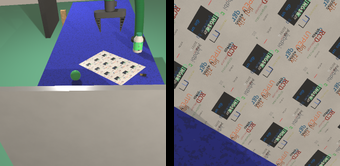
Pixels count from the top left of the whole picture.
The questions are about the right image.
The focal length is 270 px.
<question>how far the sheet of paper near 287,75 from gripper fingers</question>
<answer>Approximately 7.3 inches.</answer>
